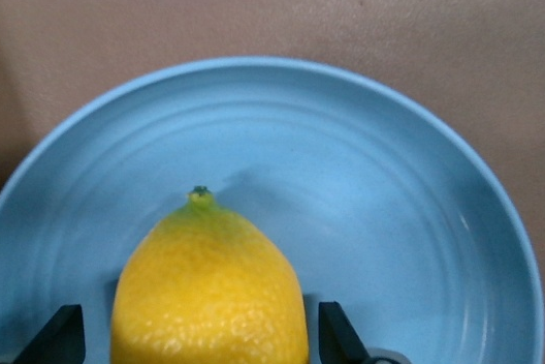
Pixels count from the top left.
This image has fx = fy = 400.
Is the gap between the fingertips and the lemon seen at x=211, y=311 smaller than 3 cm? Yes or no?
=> no
